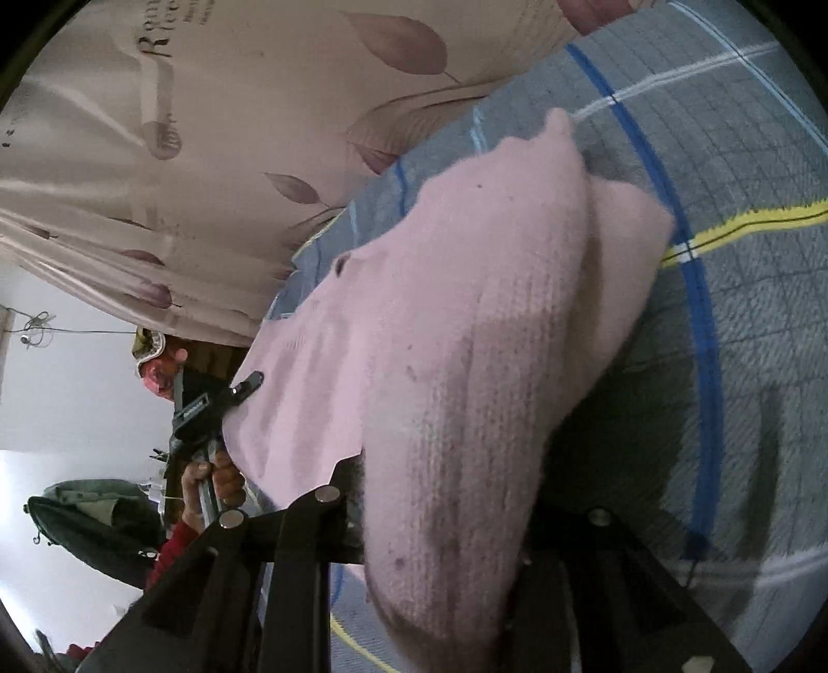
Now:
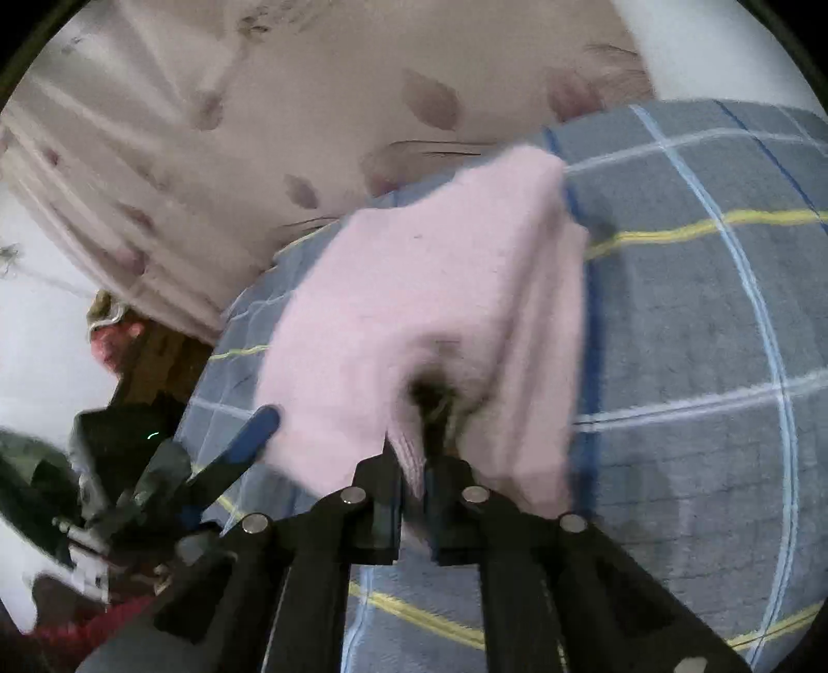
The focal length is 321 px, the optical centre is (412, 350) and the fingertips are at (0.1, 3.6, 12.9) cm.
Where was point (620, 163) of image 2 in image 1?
[692, 83]
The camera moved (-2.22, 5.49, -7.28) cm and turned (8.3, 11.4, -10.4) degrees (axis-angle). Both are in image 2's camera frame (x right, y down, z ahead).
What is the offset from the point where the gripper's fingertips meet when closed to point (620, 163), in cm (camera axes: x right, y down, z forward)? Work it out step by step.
In image 1: (692, 83)
Lens distortion: too large to triangulate
Estimated depth: about 18.8 cm
Right of the camera: about 17.1 cm
Down from the camera: about -15.3 cm
Offset = (right, down, depth) - fingertips = (17.1, -15.3, 18.8) - (0.1, 3.6, 12.9) = (17.0, -18.9, 5.9) cm
Between the fingers? no
